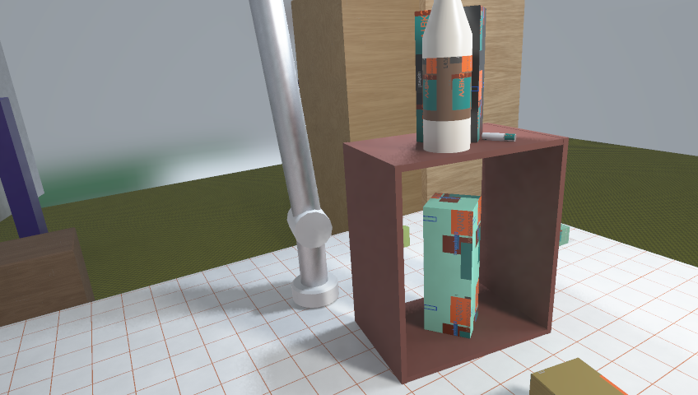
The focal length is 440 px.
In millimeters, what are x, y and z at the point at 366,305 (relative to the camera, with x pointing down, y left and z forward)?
(167, -27, 687)

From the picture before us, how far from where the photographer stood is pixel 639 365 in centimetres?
61.2

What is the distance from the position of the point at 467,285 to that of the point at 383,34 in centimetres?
133.9

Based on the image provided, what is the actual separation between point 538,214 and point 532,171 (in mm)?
65

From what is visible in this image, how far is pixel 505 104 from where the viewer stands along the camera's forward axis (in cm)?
211.5

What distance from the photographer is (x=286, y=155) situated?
0.73 metres

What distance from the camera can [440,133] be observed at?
21.73 inches

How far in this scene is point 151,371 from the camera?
66.6 cm

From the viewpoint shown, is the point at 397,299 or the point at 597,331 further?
the point at 597,331

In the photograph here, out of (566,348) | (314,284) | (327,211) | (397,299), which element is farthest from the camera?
(327,211)

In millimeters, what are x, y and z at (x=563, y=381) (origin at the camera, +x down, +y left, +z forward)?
(204, -238, 494)

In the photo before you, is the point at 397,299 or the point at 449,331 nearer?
the point at 397,299

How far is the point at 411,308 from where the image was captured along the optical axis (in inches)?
30.26

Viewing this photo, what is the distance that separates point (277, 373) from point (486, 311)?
0.35 metres

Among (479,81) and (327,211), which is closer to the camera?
(479,81)

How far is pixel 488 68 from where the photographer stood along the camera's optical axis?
2.01m

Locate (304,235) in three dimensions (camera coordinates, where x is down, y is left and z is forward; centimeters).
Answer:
(6.5, 7.7, 75.9)

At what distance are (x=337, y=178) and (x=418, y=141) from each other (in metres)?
1.33

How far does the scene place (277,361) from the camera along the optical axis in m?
0.67

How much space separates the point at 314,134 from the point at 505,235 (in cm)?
145.2

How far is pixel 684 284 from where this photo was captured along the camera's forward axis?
0.80 metres

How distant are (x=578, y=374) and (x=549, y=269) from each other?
0.19 metres

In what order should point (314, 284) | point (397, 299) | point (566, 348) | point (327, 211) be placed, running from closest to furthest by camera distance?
point (397, 299) → point (566, 348) → point (314, 284) → point (327, 211)
